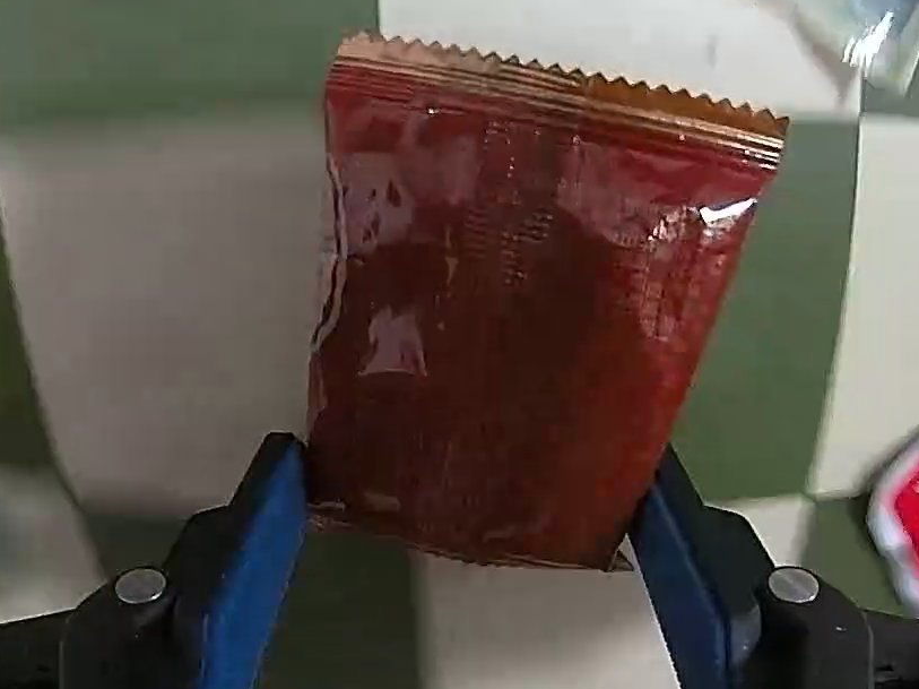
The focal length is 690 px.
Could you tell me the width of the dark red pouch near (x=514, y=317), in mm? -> About 58 millimetres.
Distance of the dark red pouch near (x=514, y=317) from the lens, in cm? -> It's 10.0 centimetres away.
